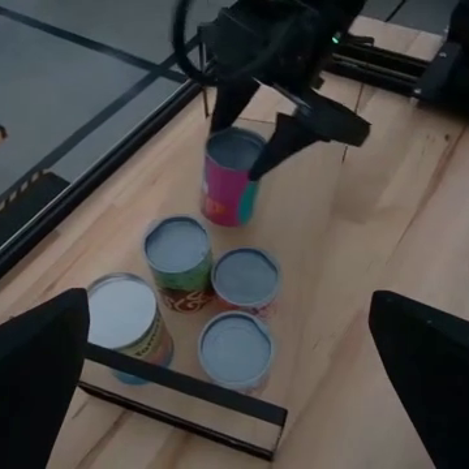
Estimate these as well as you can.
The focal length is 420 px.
<question>Depth to the silver-topped can at (246, 271), please. (Unit: m) Number only.</question>
<answer>0.395</answer>
<question>What's the actual width across the silver-topped can at (246, 271)? (Unit: m) Number only.</question>
<answer>0.063</answer>
